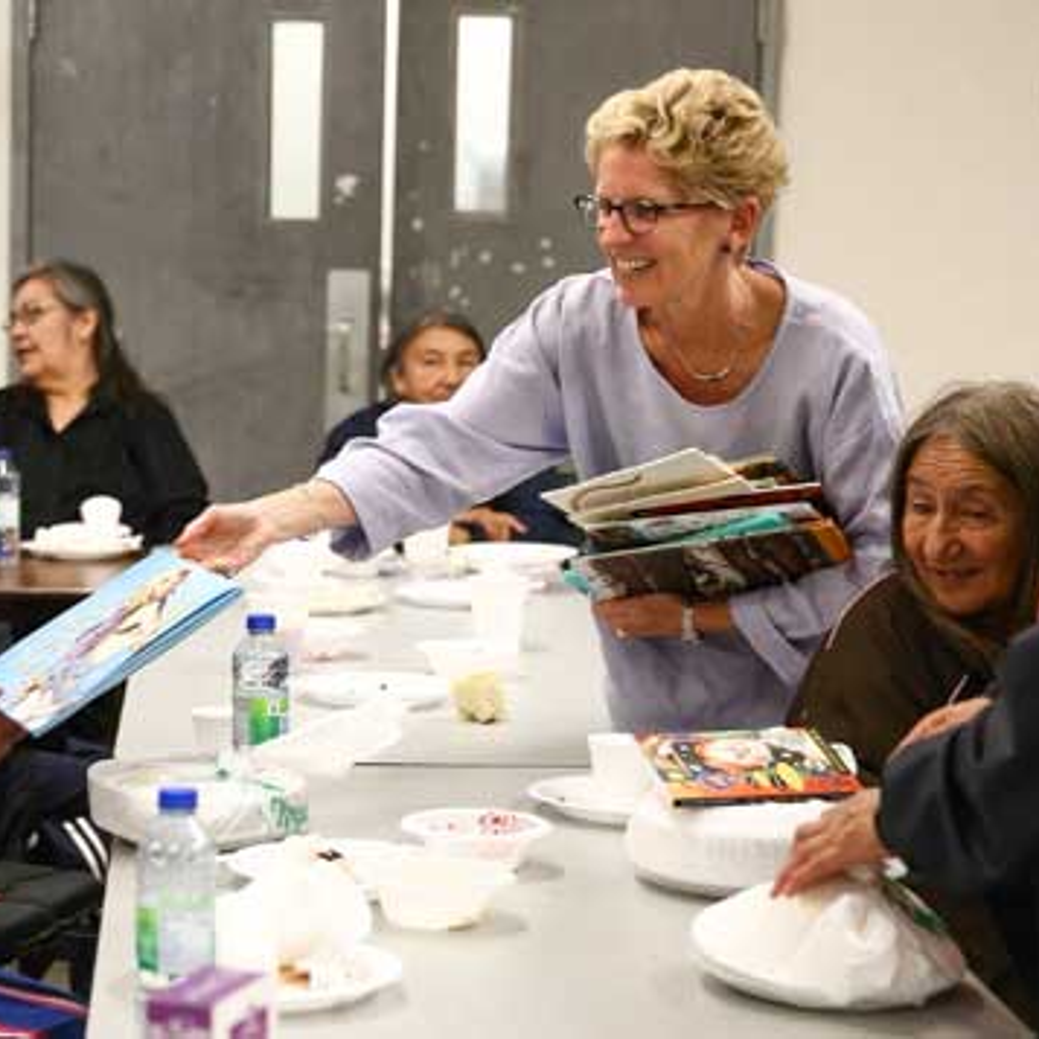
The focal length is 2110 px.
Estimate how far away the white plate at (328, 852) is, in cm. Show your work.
Edges: (220, 862), (412, 846)
Physical size ≈ 21.2 cm
Size in pixels = √((412 − 220)² + (862 − 846)²) = 193 px
Depth = focal length × physical size / size in pixels = 2110 × 21.2 / 193 = 231.8 cm
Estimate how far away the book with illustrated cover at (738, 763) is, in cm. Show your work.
Edges: (653, 771), (855, 760)
Physical size ≈ 22.3 cm
Size in pixels = √((855 − 653)² + (771 − 760)²) = 202 px
Depth = focal length × physical size / size in pixels = 2110 × 22.3 / 202 = 232.9 cm
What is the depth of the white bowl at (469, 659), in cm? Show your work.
Edges: (425, 660), (519, 655)
Physical size ≈ 15.4 cm
Size in pixels = √((519 − 425)² + (660 − 655)²) = 94 px
Depth = focal length × physical size / size in pixels = 2110 × 15.4 / 94 = 345.7 cm
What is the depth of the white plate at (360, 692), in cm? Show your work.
Edges: (291, 688), (448, 692)
Physical size ≈ 25.4 cm
Size in pixels = √((448 − 291)² + (692 − 688)²) = 157 px
Depth = focal length × physical size / size in pixels = 2110 × 25.4 / 157 = 341.4 cm
